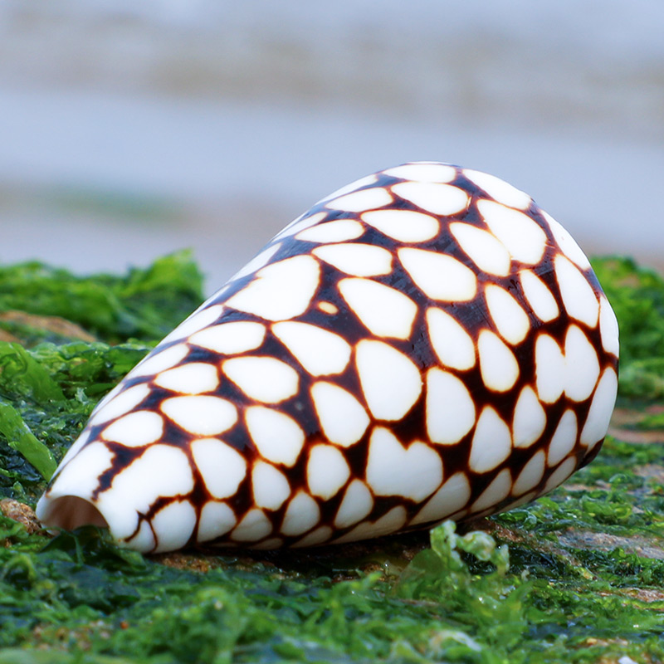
The real-world distance between the seashell at (360, 378) and the spot at (407, 347) is approximately 7 millimetres.
Of the spot at (108, 534) and the spot at (479, 192), the camera is farther from the spot at (479, 192).
The z-distance from the camera to the seashell is 167 millimetres.
The spot at (407, 347) is at a depth of 170 millimetres.
The distance between the camera and the spot at (424, 326) comes out to 172 millimetres.
